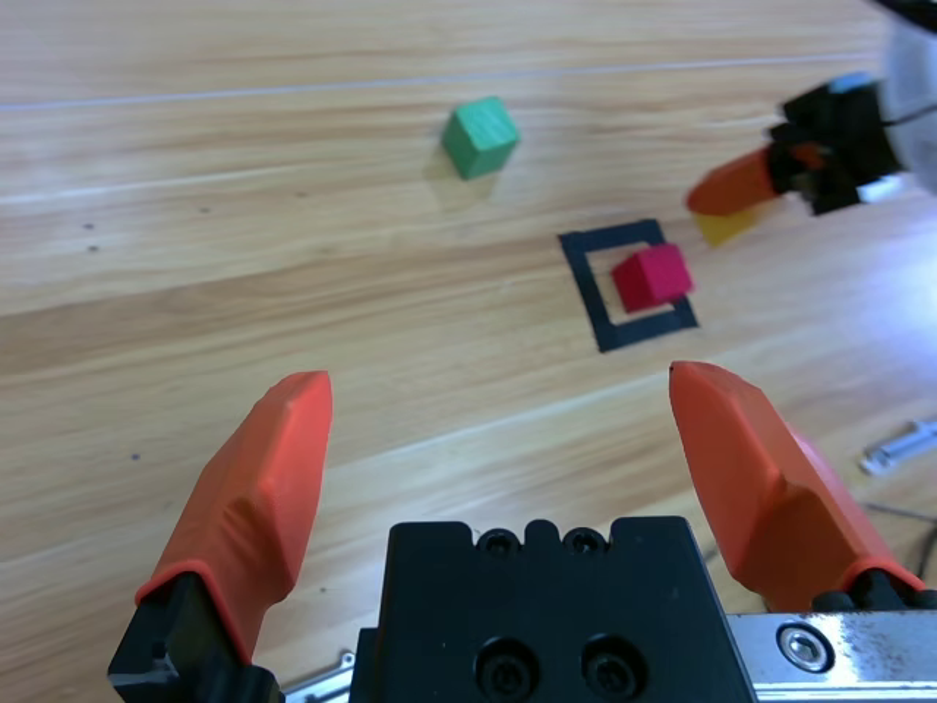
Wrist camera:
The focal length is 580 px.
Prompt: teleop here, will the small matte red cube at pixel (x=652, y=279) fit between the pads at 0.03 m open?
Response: No

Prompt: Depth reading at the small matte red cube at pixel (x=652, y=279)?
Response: 0.43 m

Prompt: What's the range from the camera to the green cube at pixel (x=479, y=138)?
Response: 0.42 m

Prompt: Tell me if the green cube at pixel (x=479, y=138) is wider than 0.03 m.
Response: Yes

